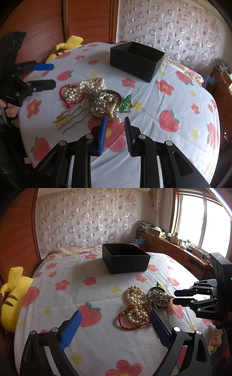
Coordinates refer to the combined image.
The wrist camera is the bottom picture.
Distance of the open black box at (126,258) relative to the flowered bedspread at (94,340)? Use a full sentence.
The 3D distance between the flowered bedspread at (94,340) and the open black box at (126,258) comes to 206 millimeters.
Judging from the image, how far is the cluttered wooden sideboard at (174,245) from the circle-patterned curtain at (87,219)? Use a full sentence.
A straight line from the cluttered wooden sideboard at (174,245) to the circle-patterned curtain at (87,219) would be 1786 millimeters long.
The circle-patterned curtain at (87,219) or the open black box at (126,258), farther from camera? Use a full sentence.
Of the circle-patterned curtain at (87,219) and the open black box at (126,258), the one sitting further away is the circle-patterned curtain.
What distance separates the cluttered wooden sideboard at (174,245) from the camera? Use a full sentence.
The scene depth at the cluttered wooden sideboard at (174,245) is 1146 millimeters.
is the flowered bedspread at (94,340) more distant from the lens than point (99,235)
Answer yes or no.
no
How far is point (133,231) from where the picture was taken? Use a full sentence.
The estimated depth of point (133,231) from the camera is 1943 millimeters.
Guess how far point (149,223) is from the lens. Use a full sentence.
Relative to the camera, point (149,223) sits at a depth of 1777 millimeters.
